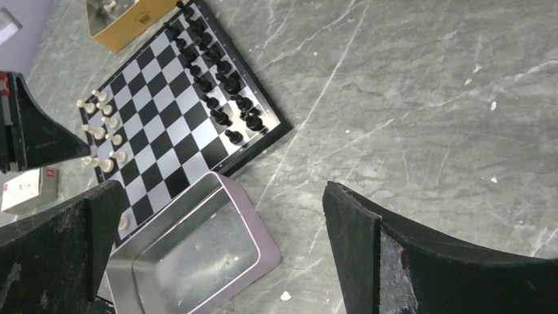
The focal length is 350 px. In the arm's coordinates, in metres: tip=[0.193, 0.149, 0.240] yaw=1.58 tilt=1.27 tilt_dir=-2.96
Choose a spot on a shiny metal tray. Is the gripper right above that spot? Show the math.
Shiny metal tray: pixel (201, 250)
Where the gripper would land: (348, 239)
Offset right in the picture ~ -0.171 m
Offset up in the picture ~ -0.003 m
Picture right, in the arm's axes = (cos(yaw), sin(yaw)) = (cos(1.58), sin(1.58)) = (-0.009, 1.000)
Picture up, in the arm's axes = (-sin(yaw), cos(yaw)) = (-1.000, -0.009)
Move = offset right * picture right + offset up * picture up = -0.171 * (-0.009, 1.000) + (-0.003) * (-1.000, -0.009) = (0.005, -0.171) m
Target = tip + move = (0.193, 0.149) + (0.005, -0.171) = (0.198, -0.022) m
Distance to move = sqrt(0.005**2 + (-0.171)**2) = 0.171 m
Lined up (within 0.02 m)? 0.171 >= 0.02, so no
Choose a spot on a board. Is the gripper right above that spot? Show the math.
Board: pixel (177, 145)
Where the gripper would land: (348, 239)
Offset right in the picture ~ -0.203 m
Offset up in the picture ~ 0.130 m
Picture right, in the arm's axes = (cos(yaw), sin(yaw)) = (cos(1.58), sin(1.58)) = (-0.009, 1.000)
Picture up, in the arm's axes = (-sin(yaw), cos(yaw)) = (-1.000, -0.009)
Move = offset right * picture right + offset up * picture up = -0.203 * (-0.009, 1.000) + 0.130 * (-1.000, -0.009) = (-0.128, -0.204) m
Target = tip + move = (0.193, 0.149) + (-0.128, -0.204) = (0.065, -0.055) m
Distance to move = sqrt((-0.128)**2 + (-0.204)**2) = 0.241 m
Lined up (within 0.02 m)? 0.241 >= 0.02, so no
